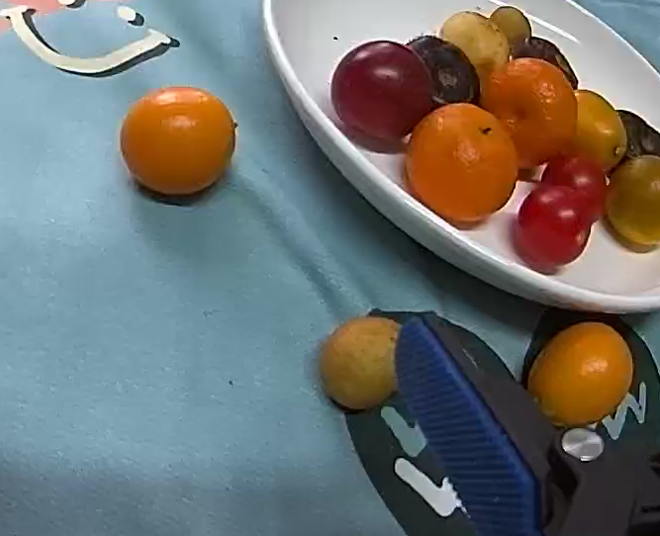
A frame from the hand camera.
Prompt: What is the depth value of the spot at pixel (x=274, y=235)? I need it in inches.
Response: I'd estimate 8.3 in.

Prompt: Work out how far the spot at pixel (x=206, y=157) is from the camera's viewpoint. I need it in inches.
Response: Around 7.6 in.

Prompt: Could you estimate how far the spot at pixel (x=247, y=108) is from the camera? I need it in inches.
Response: About 9.5 in from the camera.

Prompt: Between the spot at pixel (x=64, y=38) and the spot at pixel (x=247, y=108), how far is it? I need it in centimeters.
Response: They're about 8.6 cm apart.

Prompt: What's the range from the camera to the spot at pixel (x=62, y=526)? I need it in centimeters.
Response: I'd estimate 13.5 cm.

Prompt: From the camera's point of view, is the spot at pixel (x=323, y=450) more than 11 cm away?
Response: yes

